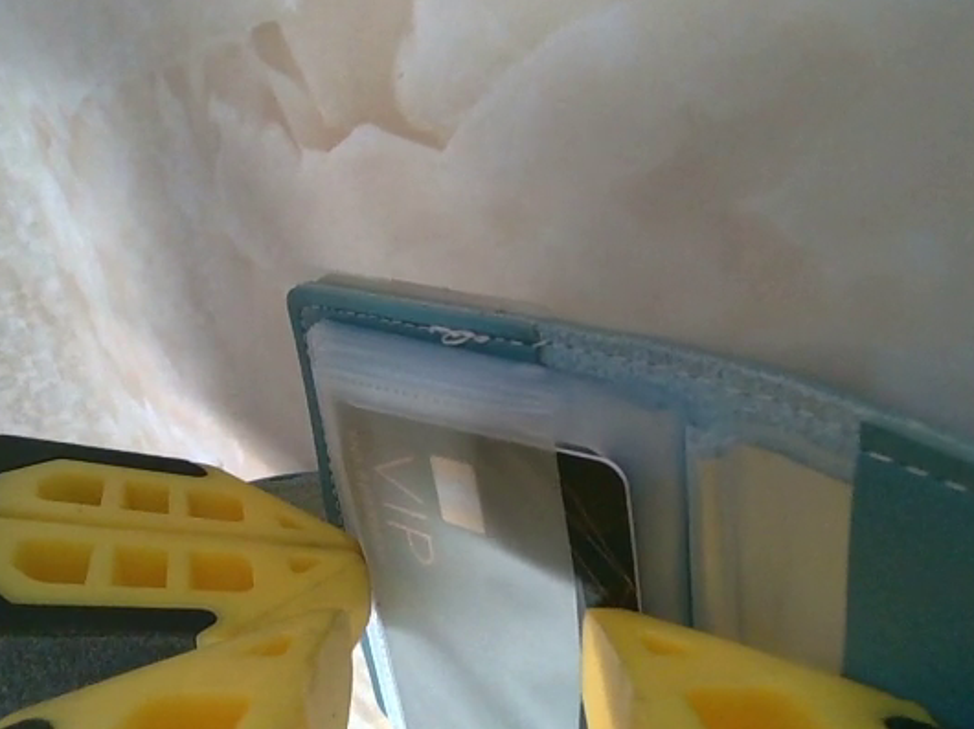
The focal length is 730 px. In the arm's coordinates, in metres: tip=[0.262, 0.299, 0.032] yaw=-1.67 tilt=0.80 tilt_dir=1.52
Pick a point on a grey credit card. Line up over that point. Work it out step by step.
Grey credit card: at (465, 619)
Going straight down, the gripper lands at: (530, 595)
Gap right in the image ≈ -0.012 m
Gap up in the image ≈ -0.013 m
Image right, in the arm's axes = (cos(yaw), sin(yaw)) = (cos(-1.67), sin(-1.67)) = (-0.099, -0.995)
Image up, in the arm's axes = (-sin(yaw), cos(yaw)) = (0.995, -0.099)
Move = gap right × image right + gap up × image up = -0.012 × (-0.099, -0.995) + (-0.013) × (0.995, -0.099) = (-0.012, 0.013) m
Goal = tip + move = (0.262, 0.299) + (-0.012, 0.013) = (0.250, 0.312) m
Distance to move = √((-0.012)² + 0.013²) = 0.018 m
Lined up already (within 0.02 m)? 0.018 < 0.02, so yes
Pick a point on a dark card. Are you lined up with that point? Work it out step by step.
Dark card: at (609, 518)
Going straight down, the gripper lands at: (530, 595)
Gap right in the image ≈ 0.009 m
Gap up in the image ≈ 0.017 m
Image right, in the arm's axes = (cos(yaw), sin(yaw)) = (cos(-1.67), sin(-1.67)) = (-0.099, -0.995)
Image up, in the arm's axes = (-sin(yaw), cos(yaw)) = (0.995, -0.099)
Move = gap right × image right + gap up × image up = 0.009 × (-0.099, -0.995) + 0.017 × (0.995, -0.099) = (0.016, -0.011) m
Goal = tip + move = (0.262, 0.299) + (0.016, -0.011) = (0.278, 0.288) m
Distance to move = √(0.016² + (-0.011)²) = 0.019 m
Lined up (within 0.02 m)? 0.019 < 0.02, so yes
